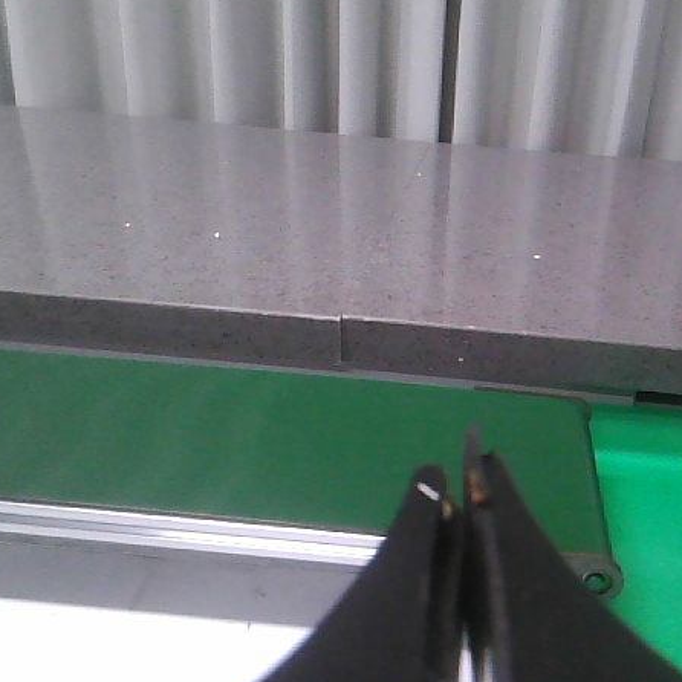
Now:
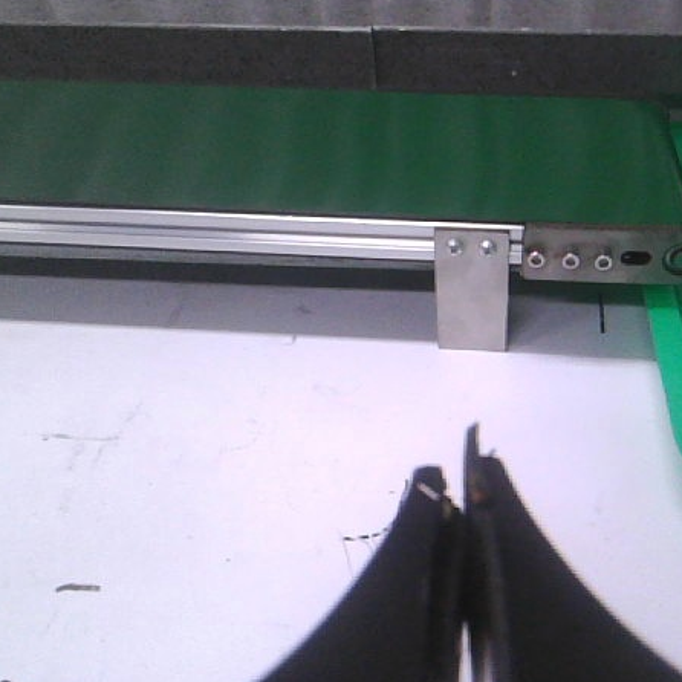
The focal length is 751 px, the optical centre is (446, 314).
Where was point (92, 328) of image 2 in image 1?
[60, 607]
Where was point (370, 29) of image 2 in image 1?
[340, 318]
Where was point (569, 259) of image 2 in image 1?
hidden
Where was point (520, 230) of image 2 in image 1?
hidden
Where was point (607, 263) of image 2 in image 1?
hidden
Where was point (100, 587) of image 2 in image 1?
out of view
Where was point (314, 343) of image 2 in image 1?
[267, 631]
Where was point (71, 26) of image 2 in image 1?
[71, 298]
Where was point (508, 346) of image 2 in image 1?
hidden
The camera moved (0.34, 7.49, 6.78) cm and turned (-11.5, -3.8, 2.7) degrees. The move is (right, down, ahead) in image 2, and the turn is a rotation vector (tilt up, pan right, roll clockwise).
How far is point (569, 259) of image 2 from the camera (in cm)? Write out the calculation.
Same point in image 1: hidden, so can't triangulate
Depth by eye: about 32.6 cm
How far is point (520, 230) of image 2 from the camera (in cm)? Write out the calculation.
Same point in image 1: hidden, so can't triangulate
Depth by eye: about 32.6 cm
